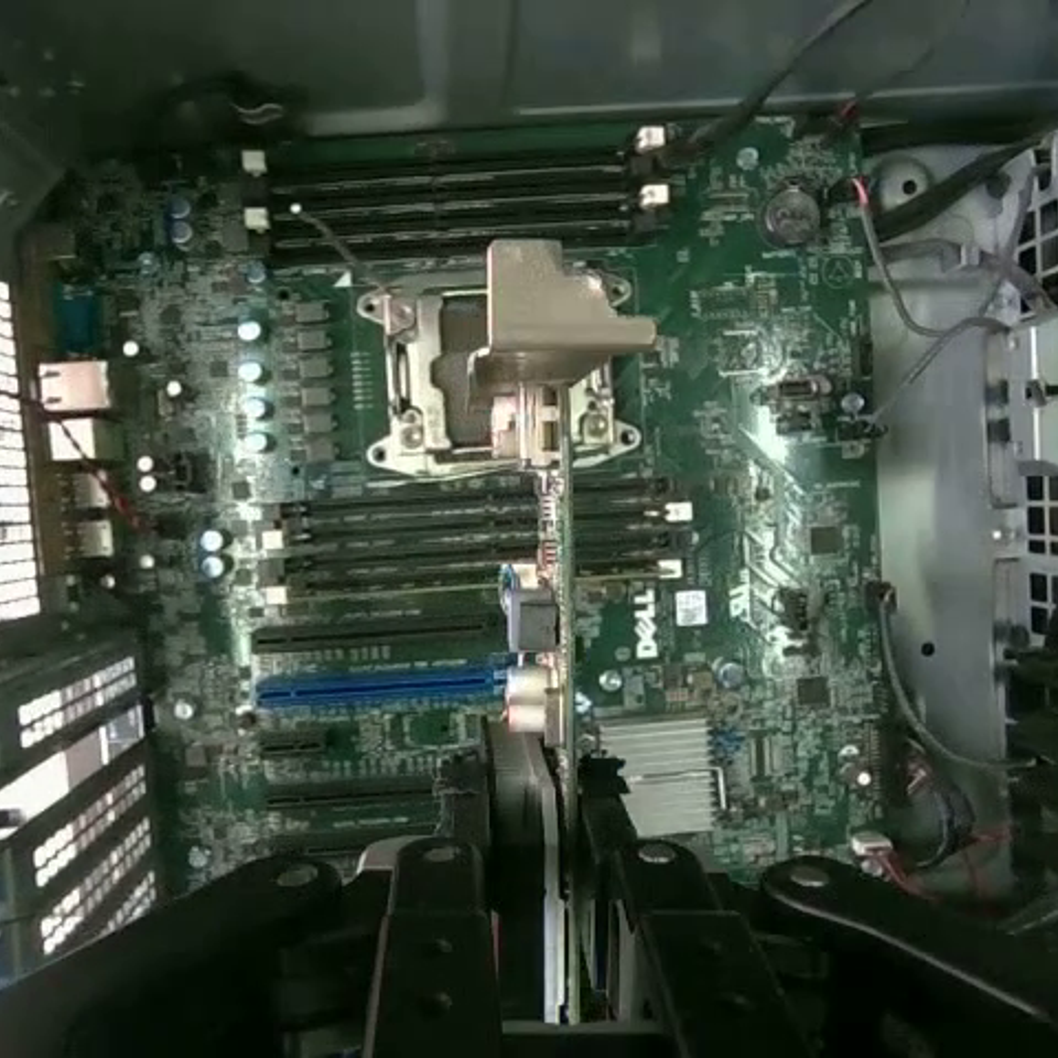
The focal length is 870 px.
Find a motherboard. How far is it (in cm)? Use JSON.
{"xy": [276, 303], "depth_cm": 32.2}
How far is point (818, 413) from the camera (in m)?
0.33
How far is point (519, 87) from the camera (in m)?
0.29
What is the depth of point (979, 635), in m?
0.34
